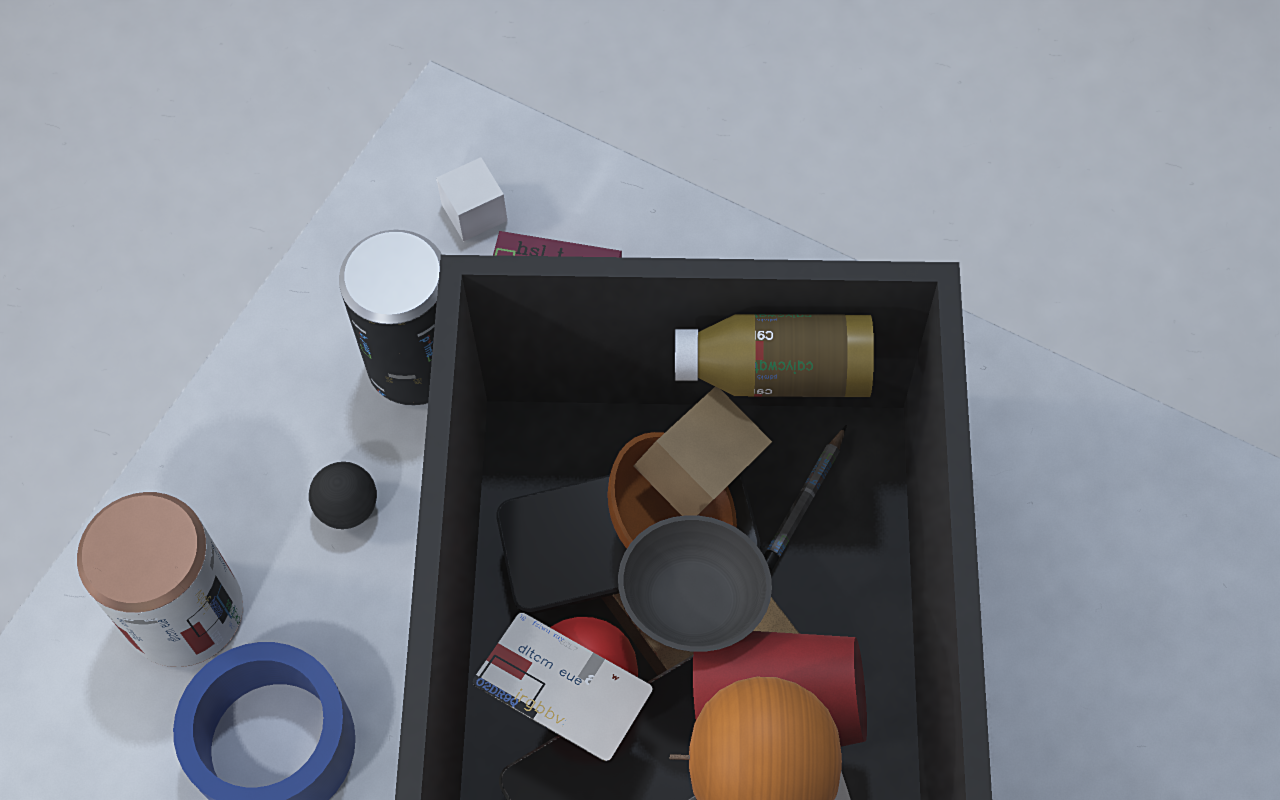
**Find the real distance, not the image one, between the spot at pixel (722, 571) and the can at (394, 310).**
About 25.5 cm

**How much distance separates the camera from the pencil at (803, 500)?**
About 115.0 cm

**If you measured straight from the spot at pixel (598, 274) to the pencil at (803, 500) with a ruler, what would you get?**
About 21.6 cm

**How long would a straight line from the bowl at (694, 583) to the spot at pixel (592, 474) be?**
About 17.6 cm

